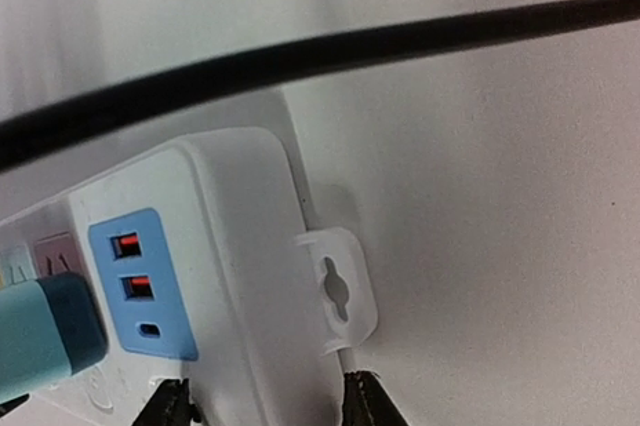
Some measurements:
Q1. If this camera image were flipped horizontally once, which side of the teal charger block located at (20,338) would the white charger block located at (203,207) be on: right or left?
A. right B. left
A1. B

Q2. After a 180-degree roll of the camera about its lens axis, is the teal charger block located at (20,338) pictured to the right or left of the white charger block located at (203,207)?
A. right B. left
A2. A

